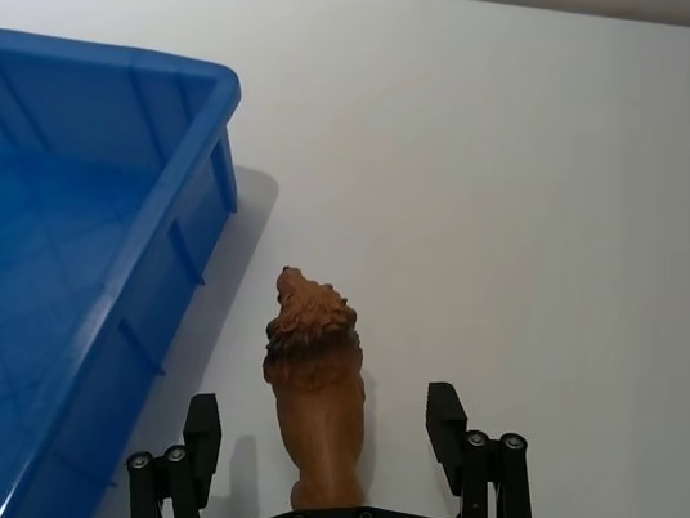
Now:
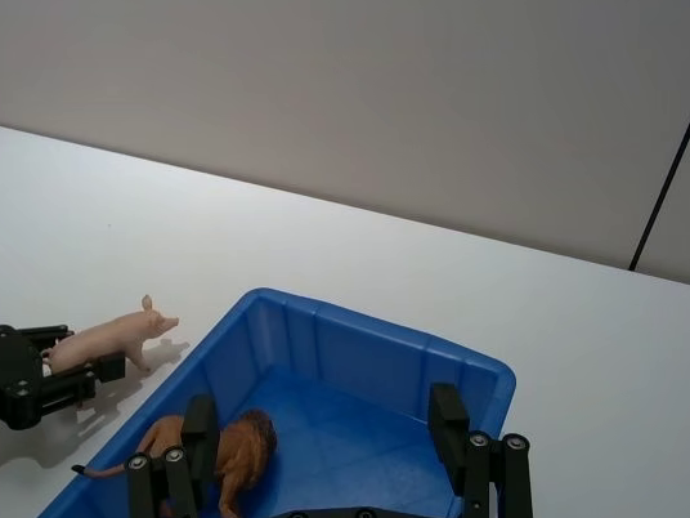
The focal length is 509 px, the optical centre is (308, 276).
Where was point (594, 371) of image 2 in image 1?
[374, 98]
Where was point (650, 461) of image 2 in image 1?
[421, 177]
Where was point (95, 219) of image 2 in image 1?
out of view
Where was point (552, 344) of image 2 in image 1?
[333, 76]
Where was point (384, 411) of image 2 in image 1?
[126, 171]
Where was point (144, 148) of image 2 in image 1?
out of view
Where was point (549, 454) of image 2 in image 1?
[315, 186]
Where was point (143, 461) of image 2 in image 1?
on the gripper
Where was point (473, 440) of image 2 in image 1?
on the gripper
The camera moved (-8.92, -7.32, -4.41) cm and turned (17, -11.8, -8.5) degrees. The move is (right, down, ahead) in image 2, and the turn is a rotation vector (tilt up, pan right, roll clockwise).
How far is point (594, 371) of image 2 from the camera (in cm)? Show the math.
Same point in image 1: (374, 98)
Lens distortion: small
Corrected for the turn = (374, 98) rotated by (-17, 11.8, 8.5) degrees = (494, 270)
Shift in y = 270 − 371 = -101 px
Pixels from centre = 270 − 276 = -6 px
Depth = (focal length × move down − pixels from centre × move ahead) ÷ shift = (509 × (-7.32) − (-6) × (-4.41)) ÷ (-101) = (-3725.88 − 26.46) ÷ (-101) = -3752.34 ÷ (-101) = 37.2 cm
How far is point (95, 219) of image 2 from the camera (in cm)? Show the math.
Same point in image 1: out of view, so can't triangulate
Depth by eye ≈ 57.4 cm
